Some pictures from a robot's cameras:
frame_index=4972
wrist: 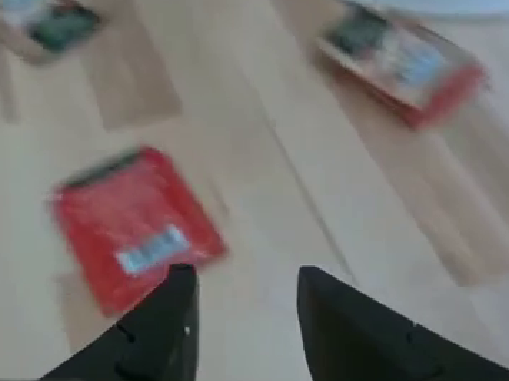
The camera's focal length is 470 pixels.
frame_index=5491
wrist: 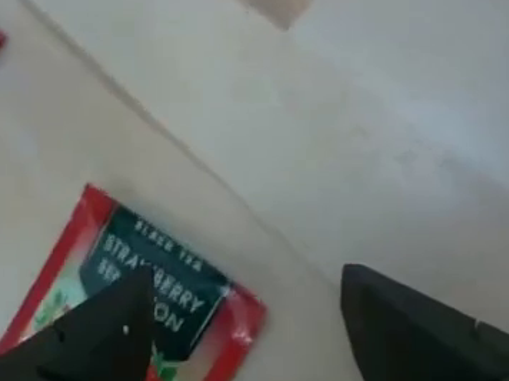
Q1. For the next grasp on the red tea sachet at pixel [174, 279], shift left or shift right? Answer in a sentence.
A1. Horizontally, the red tea sachet at pixel [174, 279] is offset from the gripper to the left.

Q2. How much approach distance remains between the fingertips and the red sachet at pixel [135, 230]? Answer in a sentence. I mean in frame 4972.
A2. The red sachet at pixel [135, 230] lies ahead of the gripper tips, along the gripper axis, by 11.0 centimeters.

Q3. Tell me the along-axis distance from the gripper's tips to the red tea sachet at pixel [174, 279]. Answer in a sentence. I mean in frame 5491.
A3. Projected onto the approach axis, the distance from the fingertips to the red tea sachet at pixel [174, 279] comes to 1.6 centimeters.

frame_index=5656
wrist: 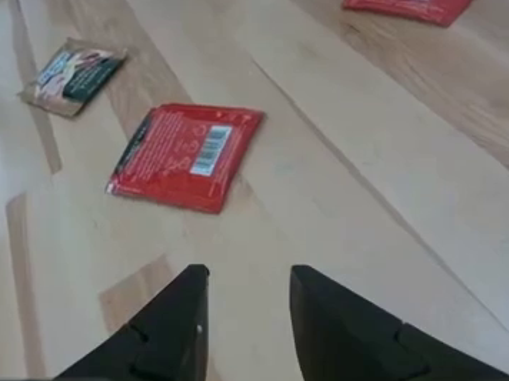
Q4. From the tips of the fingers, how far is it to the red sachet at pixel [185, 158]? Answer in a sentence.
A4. The straight-line distance between the gripper tips and the red sachet at pixel [185, 158] is 14.2 centimeters.

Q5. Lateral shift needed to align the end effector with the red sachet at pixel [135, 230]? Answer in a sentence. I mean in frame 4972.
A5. Laterally, the red sachet at pixel [135, 230] lies away from the gripper tips by 4.4 centimeters to the left.

